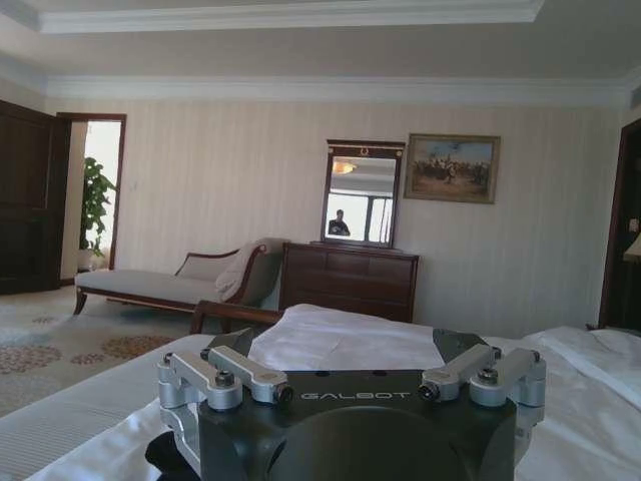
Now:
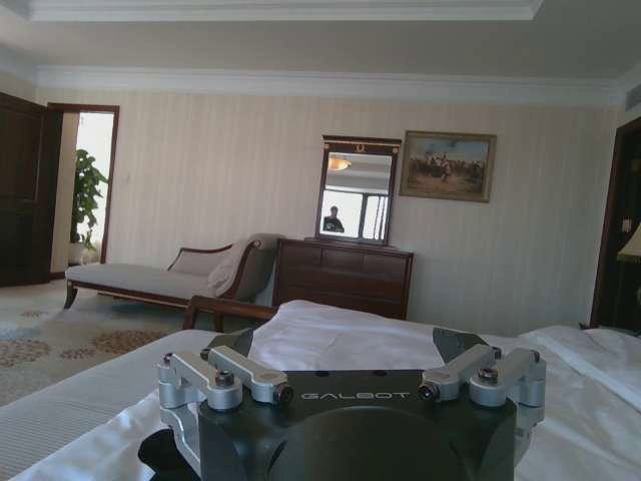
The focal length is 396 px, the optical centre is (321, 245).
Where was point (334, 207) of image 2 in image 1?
[339, 211]
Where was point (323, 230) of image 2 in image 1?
[328, 234]
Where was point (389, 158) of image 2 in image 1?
[393, 161]
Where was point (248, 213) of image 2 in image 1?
[254, 218]
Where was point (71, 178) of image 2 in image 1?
[80, 186]
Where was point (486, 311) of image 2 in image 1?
[492, 312]
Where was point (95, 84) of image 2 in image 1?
[102, 93]
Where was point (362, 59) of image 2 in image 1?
[364, 64]
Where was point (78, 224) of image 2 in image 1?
[87, 231]
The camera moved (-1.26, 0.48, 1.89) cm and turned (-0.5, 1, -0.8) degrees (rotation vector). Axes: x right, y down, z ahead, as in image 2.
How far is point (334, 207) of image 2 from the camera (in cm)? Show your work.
Same point in image 1: (339, 211)
Lens distortion: small
With the camera's turn undone = (339, 211) rotated by (0.5, -1, 0.8) degrees = (333, 208)
Shift in x = 333 − 334 = -1 px, too small to triangulate
Estimated depth ≈ 374.5 cm
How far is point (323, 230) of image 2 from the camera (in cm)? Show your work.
Same point in image 1: (328, 234)
Lens distortion: small
With the camera's turn undone = (328, 234) rotated by (0.5, -1, 0.8) degrees = (321, 231)
Shift in x = 321 − 323 = -2 px, too small to triangulate
Estimated depth ≈ 376.6 cm
